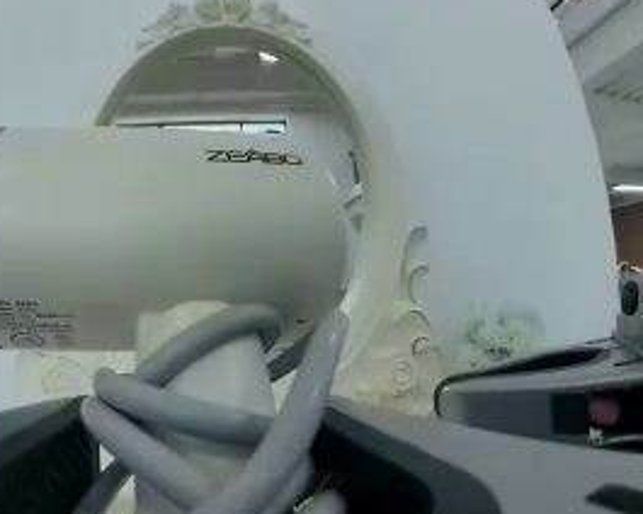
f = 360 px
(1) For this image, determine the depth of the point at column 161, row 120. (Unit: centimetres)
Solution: 56.6 centimetres
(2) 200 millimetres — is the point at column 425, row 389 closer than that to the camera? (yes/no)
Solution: no
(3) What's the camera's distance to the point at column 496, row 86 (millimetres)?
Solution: 739 millimetres
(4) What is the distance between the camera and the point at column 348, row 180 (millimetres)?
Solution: 629 millimetres
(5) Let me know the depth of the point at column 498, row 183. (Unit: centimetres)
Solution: 70.1 centimetres
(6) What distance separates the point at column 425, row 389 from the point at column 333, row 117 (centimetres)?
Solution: 46.6 centimetres
